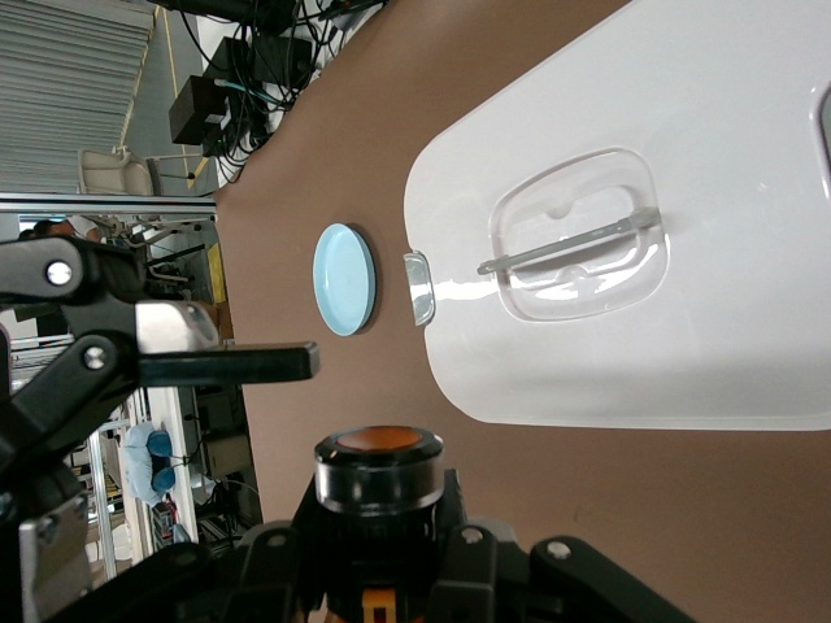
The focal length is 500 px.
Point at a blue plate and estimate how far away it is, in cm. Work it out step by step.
Position in the image: (344, 269)
Edge pixels: (344, 225), (344, 335)
Size in pixels = 335 - 225 = 110 px
True size ≈ 18.5 cm
Depth = focal length · true size / size in pixels = 500 · 18.5 / 110 = 84.1 cm
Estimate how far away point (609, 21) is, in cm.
28.5
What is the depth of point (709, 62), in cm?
24.6
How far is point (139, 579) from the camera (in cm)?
10.2
